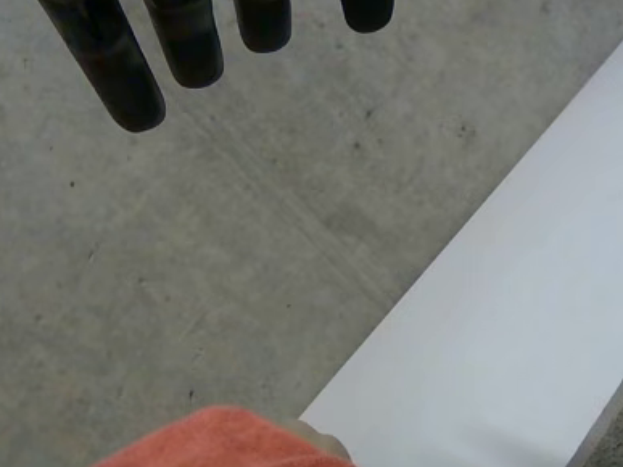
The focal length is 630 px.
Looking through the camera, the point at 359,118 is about 70.2 centimeters away.
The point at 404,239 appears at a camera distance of 70.7 centimeters.
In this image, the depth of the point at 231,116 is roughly 66.5 centimeters.
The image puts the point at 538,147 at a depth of 73.6 centimeters.
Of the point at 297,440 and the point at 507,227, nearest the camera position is the point at 297,440.
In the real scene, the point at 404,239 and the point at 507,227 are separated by 13.5 centimeters, point to point.
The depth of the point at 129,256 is 63.0 centimeters.
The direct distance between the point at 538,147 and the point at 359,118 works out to 22.0 centimeters.
